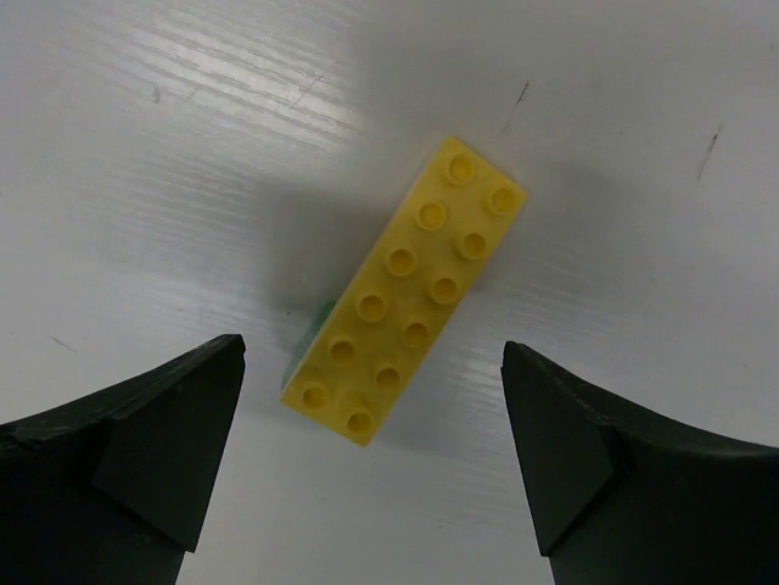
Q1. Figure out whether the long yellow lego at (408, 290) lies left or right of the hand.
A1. Right

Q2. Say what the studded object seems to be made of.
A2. It seems to be made of plastic.

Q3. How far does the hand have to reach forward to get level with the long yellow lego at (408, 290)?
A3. Around 13 mm

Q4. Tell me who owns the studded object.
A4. I can't tell who owns it from the photo.

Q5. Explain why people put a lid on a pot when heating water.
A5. A lid keeps heat and steam in, so the water boils sooner.

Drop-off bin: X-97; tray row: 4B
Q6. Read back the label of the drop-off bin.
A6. X-97

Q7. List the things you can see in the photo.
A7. Yellow toy brick, partly hidden green piece, white tabletop, dark gripper fingers

